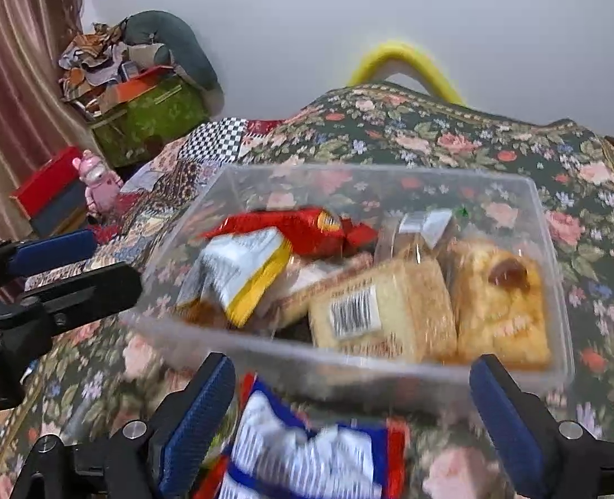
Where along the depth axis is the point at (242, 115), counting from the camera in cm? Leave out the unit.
165

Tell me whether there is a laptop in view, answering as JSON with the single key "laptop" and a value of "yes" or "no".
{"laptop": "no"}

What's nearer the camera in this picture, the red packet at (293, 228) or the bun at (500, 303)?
bun

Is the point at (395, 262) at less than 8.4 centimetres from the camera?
Nope.

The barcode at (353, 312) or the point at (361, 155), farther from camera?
point at (361, 155)

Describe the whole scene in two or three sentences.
A clear plastic container filled with wrapped snacks and baked goods sits on a dark floral cloth, with another shiny packet lying in front of it. Black and blue gripper parts reach in from the edges of the view. A pink toy figure, a pile of assorted items and a yellow curved object are visible in the background.

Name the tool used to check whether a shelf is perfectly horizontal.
A spirit level is used to check whether a shelf is horizontal.

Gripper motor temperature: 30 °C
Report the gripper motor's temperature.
The gripper motor's temperature is 30 °C.

